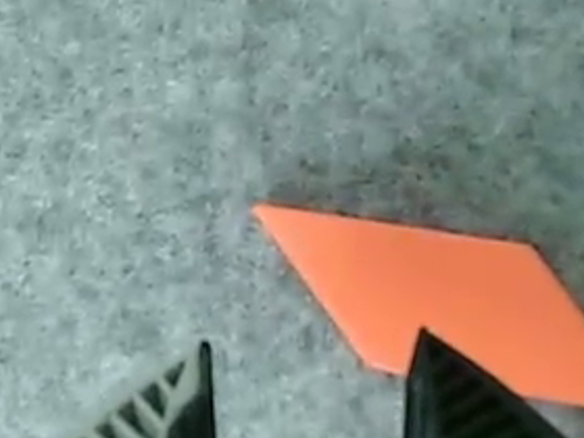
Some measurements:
From where the camera stands, is point (526, 432) or point (470, 28) closer?
Point (526, 432) is in front.
What's the depth to point (391, 19)?
Roughly 16.9 centimetres from the viewpoint.
camera to point (572, 57) distance pls
About 16.4 centimetres from the camera.
